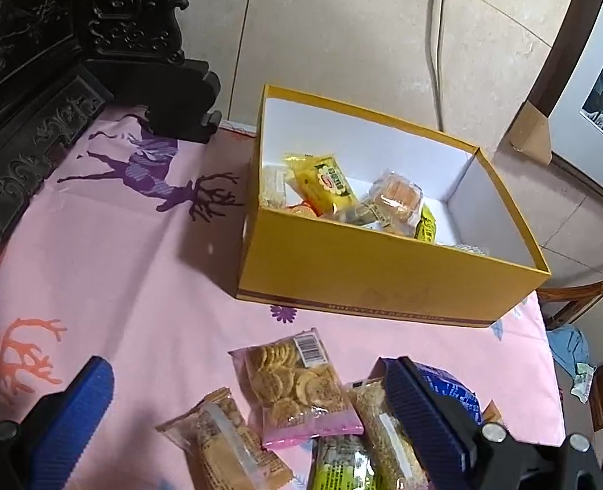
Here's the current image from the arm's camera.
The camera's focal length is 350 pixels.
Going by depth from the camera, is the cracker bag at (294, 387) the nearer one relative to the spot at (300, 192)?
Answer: Yes.
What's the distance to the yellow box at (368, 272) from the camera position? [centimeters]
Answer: 29.5
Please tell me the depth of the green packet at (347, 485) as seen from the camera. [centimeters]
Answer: 22.7
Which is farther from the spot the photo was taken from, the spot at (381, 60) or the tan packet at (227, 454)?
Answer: spot at (381, 60)
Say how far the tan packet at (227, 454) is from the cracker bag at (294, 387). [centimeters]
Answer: 7.3
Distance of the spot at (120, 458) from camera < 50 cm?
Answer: Yes.
